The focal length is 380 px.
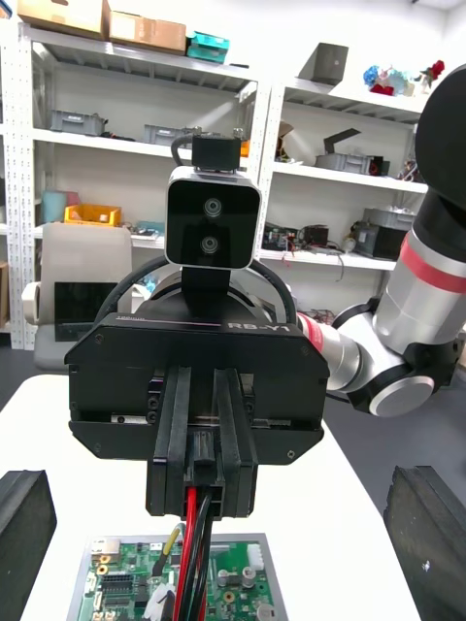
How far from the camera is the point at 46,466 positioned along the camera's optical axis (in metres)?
0.67

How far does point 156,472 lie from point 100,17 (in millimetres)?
2505

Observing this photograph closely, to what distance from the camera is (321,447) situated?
0.84m

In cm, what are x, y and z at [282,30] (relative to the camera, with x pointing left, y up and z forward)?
(-34.8, 182.2, 245.9)

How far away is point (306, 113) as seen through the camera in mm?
2731

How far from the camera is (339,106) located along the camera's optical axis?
259.5cm

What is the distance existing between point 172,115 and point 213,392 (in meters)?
2.82

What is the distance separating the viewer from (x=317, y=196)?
3015mm

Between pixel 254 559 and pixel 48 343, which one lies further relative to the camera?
pixel 48 343

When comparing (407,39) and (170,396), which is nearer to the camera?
(170,396)

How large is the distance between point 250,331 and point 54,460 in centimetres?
66.6

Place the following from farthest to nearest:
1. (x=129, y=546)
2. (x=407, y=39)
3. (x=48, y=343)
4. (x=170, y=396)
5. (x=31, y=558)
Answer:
(x=407, y=39)
(x=48, y=343)
(x=129, y=546)
(x=170, y=396)
(x=31, y=558)

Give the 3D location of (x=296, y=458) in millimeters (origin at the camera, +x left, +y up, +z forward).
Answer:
(-32, -72, 182)

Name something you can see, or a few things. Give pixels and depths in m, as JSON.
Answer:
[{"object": "plug", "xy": [201, 454], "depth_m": 0.113}]

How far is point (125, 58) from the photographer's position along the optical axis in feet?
6.92

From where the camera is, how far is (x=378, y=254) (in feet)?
9.37

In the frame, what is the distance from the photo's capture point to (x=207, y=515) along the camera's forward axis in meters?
0.10

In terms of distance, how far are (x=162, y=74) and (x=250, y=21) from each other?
675mm
